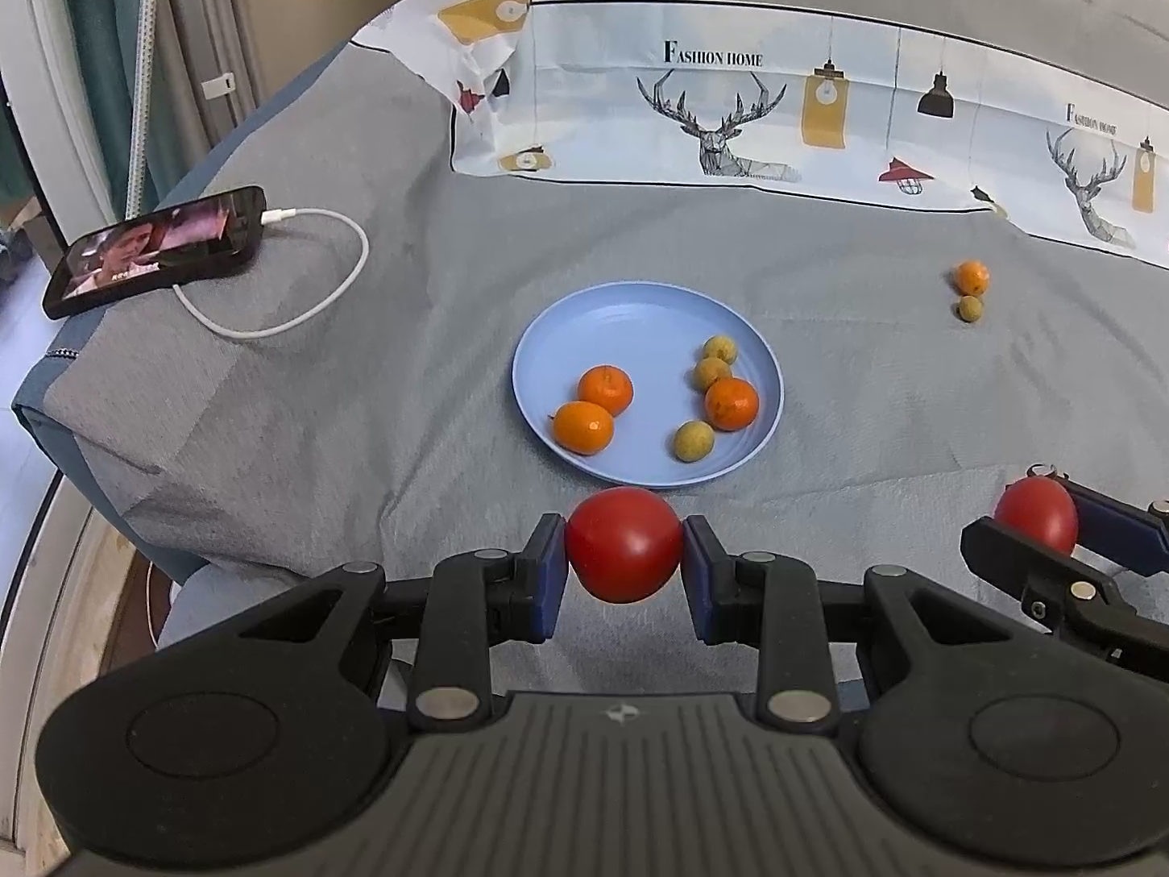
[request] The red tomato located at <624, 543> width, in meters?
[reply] 0.028 meters, roughly.
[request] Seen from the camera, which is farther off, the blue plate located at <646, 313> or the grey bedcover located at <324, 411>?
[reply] I'd go with the blue plate.
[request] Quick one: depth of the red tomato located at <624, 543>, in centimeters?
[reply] Maybe 13.5 centimeters.
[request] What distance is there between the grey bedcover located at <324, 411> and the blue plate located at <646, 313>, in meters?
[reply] About 0.267 meters.
